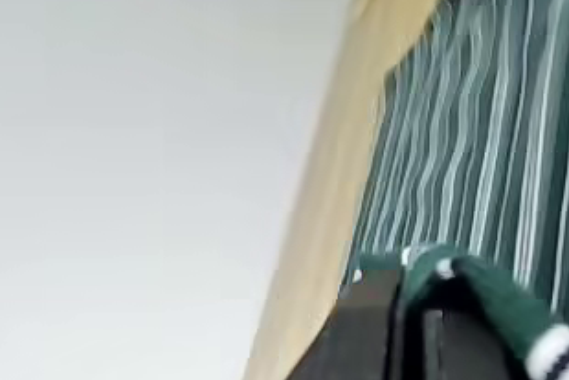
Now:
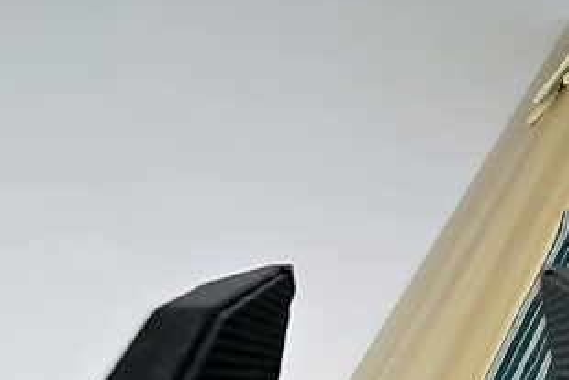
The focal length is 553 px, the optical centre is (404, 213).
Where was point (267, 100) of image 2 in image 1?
[74, 73]
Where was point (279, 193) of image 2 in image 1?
[123, 168]
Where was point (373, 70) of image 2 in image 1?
[185, 12]
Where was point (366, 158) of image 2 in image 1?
[207, 107]
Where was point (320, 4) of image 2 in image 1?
out of view
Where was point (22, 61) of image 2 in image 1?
out of view
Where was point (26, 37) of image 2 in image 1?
out of view
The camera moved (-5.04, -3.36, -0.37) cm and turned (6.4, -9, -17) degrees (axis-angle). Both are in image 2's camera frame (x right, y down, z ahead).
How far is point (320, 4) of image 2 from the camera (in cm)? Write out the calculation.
In image 1: out of view, so can't triangulate
Depth ~ 85.2 cm
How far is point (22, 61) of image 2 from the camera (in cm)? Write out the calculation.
In image 1: out of view, so can't triangulate
Depth ~ 69.2 cm
